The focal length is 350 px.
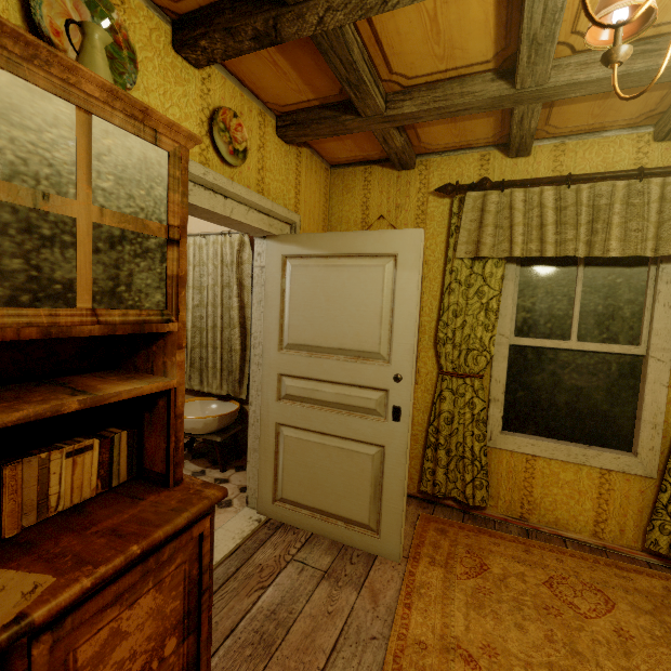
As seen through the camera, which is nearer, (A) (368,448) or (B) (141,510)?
(B) (141,510)

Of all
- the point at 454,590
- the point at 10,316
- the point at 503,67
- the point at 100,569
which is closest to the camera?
the point at 10,316

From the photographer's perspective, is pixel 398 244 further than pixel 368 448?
No

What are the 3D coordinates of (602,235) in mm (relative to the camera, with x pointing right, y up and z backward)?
(1747, 657, -2244)

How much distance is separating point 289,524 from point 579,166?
10.8ft

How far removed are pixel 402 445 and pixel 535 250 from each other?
1.63 metres

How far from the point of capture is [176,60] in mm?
1645

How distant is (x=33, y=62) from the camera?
0.79 meters

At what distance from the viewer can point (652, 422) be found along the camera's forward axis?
2.31 m

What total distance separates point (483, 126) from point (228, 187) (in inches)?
70.1

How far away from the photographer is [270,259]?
249 centimetres

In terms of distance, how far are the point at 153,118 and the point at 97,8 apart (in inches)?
27.5

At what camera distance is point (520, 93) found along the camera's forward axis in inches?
70.8

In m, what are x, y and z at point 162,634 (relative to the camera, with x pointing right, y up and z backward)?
(-0.54, -0.94, -1.10)

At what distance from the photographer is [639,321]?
239cm

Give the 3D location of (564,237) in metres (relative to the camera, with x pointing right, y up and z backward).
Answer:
(1.54, 0.66, -2.31)

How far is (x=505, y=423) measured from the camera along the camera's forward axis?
2781mm

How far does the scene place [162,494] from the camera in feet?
4.00

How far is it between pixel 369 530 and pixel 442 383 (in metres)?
1.21

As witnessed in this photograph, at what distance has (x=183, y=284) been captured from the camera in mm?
1227

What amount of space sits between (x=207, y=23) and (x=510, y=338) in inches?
105

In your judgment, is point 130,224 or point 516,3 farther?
point 516,3

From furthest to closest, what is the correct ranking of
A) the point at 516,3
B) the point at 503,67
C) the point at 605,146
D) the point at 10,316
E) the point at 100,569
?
the point at 605,146
the point at 503,67
the point at 516,3
the point at 100,569
the point at 10,316
